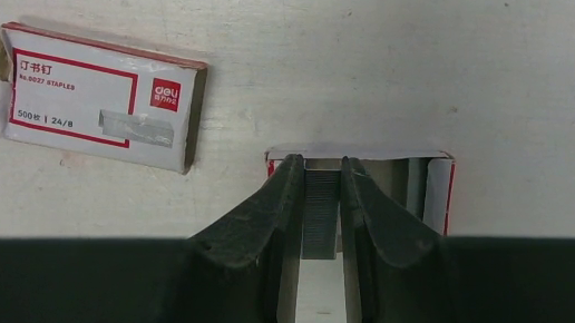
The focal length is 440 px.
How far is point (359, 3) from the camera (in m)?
0.15
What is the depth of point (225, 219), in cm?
8.9
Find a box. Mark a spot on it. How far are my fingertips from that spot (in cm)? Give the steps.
Where the fingertips would meet: pixel (322, 166), depth ~ 14.9 cm
Box: pixel (74, 93), depth ~ 14.6 cm
Forward = object depth - fingertip depth = 14.6 - 14.9 = -0.3 cm
Right of the fingertips ~ -8.3 cm
Down from the fingertips ~ -2.5 cm
Total distance = sqrt(forward**2 + right**2 + down**2) = sqrt((-0.3)**2 + (-8.3)**2 + (-2.5)**2) = 8.7 cm
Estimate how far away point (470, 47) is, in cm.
15.8
